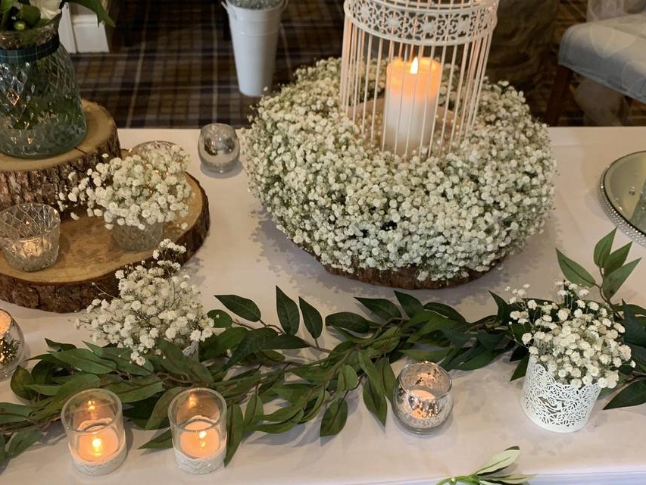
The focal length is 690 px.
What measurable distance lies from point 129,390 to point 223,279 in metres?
0.31

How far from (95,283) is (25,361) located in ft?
0.50

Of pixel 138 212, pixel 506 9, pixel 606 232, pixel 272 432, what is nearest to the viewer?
pixel 272 432

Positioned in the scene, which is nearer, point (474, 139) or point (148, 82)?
point (474, 139)

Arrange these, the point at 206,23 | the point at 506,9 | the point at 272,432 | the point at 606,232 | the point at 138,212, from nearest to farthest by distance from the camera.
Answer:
the point at 272,432
the point at 138,212
the point at 606,232
the point at 506,9
the point at 206,23

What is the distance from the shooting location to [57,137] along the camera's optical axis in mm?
1117

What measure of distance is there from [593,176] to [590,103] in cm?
148

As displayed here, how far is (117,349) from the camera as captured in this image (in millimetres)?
884

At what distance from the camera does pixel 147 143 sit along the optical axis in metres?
1.30

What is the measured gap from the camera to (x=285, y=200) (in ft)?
3.61

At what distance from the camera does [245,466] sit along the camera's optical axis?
2.79 ft

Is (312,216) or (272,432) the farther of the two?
(312,216)

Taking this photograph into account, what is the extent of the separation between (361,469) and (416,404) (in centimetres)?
11

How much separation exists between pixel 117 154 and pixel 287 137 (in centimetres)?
32

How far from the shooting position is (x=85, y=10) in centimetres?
311

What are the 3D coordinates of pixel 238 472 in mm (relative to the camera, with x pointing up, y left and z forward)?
(-281, 103, 844)

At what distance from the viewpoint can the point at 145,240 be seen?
110cm

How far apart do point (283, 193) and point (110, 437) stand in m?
0.45

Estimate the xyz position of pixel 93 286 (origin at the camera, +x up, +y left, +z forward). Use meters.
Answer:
(-0.07, 0.35, 1.05)

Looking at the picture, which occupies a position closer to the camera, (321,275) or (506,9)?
(321,275)

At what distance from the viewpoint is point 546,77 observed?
308cm

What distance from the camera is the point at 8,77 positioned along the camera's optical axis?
3.43ft

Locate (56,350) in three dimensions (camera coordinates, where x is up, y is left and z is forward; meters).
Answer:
(-0.15, 0.37, 0.96)
